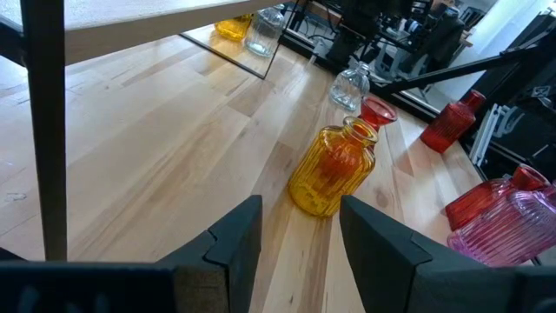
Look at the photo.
A point further along the ray from the amber vase at (336, 165) past the red vase at (446, 129) lies on which side of the red vase at (446, 129), left or right?
A) left
B) right
=> B) right
Starting at the red vase at (446, 129) in the picture, which direction, right or left, leads horizontally to the amber vase at (336, 165)?
A) right
B) left
=> B) left
In the OpenGL convention, where the camera looks down the negative z axis, which object has a z value nearer to zero, the red vase at (446, 129) or the amber vase at (336, 165)?
A) the amber vase
B) the red vase
=> A) the amber vase
